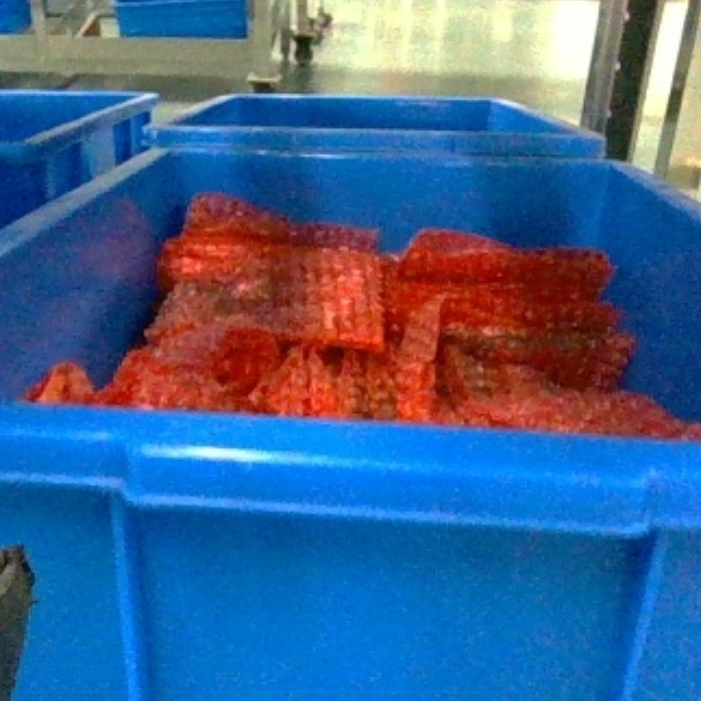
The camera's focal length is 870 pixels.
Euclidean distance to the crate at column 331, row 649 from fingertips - 0.145 m
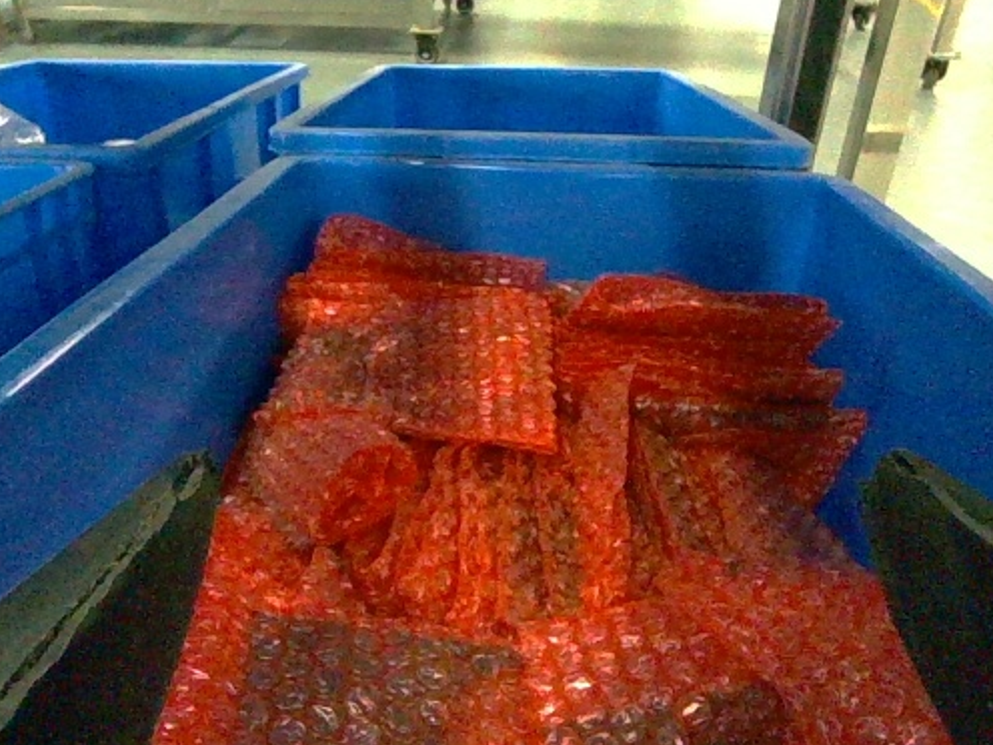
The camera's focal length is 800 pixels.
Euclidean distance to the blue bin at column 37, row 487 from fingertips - 0.198 m
